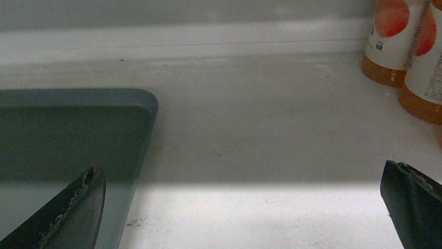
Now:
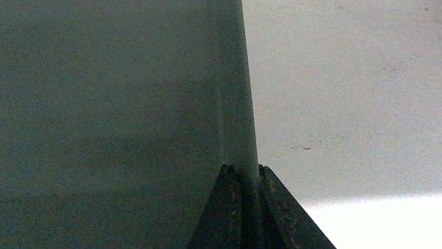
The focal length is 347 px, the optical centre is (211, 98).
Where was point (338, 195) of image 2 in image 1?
[228, 182]
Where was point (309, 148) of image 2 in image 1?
[216, 155]
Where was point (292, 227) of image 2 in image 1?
on the gripper
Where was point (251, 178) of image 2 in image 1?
on the gripper
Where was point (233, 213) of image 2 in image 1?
on the gripper
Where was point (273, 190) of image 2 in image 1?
on the gripper
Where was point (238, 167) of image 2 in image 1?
on the gripper
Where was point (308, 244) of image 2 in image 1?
on the gripper
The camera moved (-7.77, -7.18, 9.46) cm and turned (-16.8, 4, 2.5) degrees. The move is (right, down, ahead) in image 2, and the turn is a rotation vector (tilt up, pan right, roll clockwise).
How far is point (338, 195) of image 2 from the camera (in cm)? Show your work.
In image 1: (228, 182)
Lens distortion: small
Without the rotation = (228, 182) rotated by (16.8, -4, -2.5) degrees = (205, 78)
Shift in x = 205 - 338 = -133 px
Pixels from centre = 205 - 211 = -6 px
Depth = (focal length * move right - pixels from centre * move ahead) / shift = (347 * (-7.77) - (-6) * 9.46) / (-133) = (-2696.19 - (-56.76)) / (-133) = -2639.43 / (-133) = 19.8 cm
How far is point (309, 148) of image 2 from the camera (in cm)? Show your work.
In image 1: (216, 155)
Lens distortion: small
Without the rotation = (216, 155) rotated by (16.8, -4, -2.5) degrees = (192, 53)
Shift in x = 192 - 309 = -117 px
Pixels from centre = 192 - 211 = -19 px
Depth = (focal length * move right - pixels from centre * move ahead) / shift = (347 * (-7.77) - (-19) * 9.46) / (-117) = (-2696.19 - (-179.74)) / (-117) = -2516.45 / (-117) = 21.5 cm
